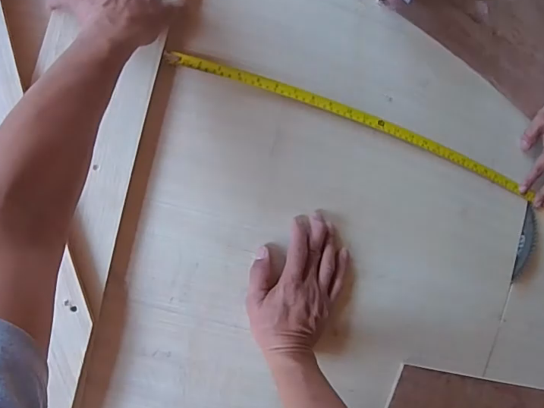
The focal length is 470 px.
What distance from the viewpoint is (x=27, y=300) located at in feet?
0.771

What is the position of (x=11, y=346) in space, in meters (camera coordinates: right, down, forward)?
(-0.130, 0.071, 0.202)

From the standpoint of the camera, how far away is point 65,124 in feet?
1.112

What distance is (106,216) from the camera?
1.745ft

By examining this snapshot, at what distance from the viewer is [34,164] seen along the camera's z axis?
11.92 inches

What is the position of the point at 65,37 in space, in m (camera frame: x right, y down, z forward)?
(-0.244, -0.216, 0.517)

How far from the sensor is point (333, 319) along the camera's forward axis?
63.1 centimetres

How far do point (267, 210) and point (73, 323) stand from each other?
28.2 cm

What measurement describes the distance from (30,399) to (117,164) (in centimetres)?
37.3

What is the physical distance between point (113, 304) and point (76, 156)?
0.855 feet

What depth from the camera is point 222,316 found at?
23.28 inches

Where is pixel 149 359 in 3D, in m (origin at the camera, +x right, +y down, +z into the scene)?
(-0.155, 0.200, 0.566)

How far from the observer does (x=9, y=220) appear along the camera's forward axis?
10.67 inches

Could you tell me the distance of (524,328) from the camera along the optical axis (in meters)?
0.726

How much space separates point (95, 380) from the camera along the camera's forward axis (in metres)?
0.548
